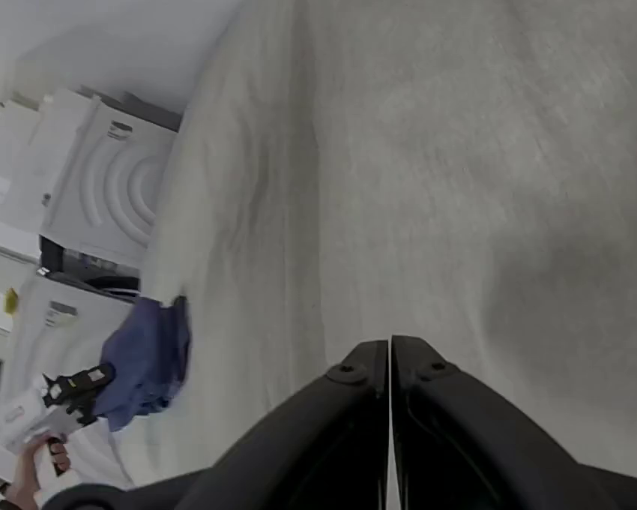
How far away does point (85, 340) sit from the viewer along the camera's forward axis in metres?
1.055

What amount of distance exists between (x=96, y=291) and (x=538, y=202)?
123.3cm

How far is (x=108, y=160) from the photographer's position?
130.1cm

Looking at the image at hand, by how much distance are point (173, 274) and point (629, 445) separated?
2.293 ft

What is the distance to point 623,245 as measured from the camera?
0.371ft

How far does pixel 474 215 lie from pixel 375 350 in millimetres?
94

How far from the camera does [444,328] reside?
0.178m

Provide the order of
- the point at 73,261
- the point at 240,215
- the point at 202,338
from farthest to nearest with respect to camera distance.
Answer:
the point at 73,261
the point at 202,338
the point at 240,215

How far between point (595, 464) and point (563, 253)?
0.074m

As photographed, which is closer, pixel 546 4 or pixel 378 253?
pixel 546 4

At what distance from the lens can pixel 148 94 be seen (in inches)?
59.03

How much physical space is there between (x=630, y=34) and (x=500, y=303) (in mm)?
116

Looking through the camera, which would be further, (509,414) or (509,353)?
(509,353)

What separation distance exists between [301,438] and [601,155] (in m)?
0.130

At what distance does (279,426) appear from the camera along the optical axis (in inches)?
3.01

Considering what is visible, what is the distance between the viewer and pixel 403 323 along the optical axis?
200 mm

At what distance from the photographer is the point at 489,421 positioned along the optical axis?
2.76 inches

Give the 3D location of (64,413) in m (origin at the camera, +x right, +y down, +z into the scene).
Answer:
(-0.379, 0.250, 0.554)

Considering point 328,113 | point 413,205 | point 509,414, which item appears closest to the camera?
point 509,414

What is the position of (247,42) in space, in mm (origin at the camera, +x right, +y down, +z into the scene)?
(-143, -382, 717)

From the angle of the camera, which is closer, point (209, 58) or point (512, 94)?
point (512, 94)

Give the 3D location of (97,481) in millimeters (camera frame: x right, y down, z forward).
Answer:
(-550, 573, 896)

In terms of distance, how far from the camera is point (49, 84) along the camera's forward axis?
1.436 metres
